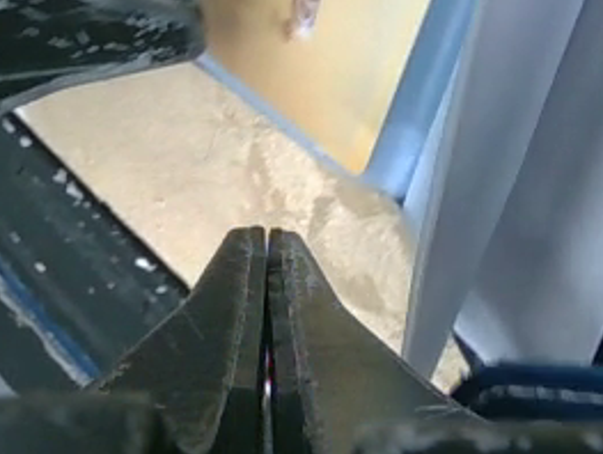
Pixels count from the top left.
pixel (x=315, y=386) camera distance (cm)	8
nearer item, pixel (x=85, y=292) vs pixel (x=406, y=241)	pixel (x=406, y=241)
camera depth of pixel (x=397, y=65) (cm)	16
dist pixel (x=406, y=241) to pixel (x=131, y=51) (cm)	7
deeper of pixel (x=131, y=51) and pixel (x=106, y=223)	pixel (x=106, y=223)
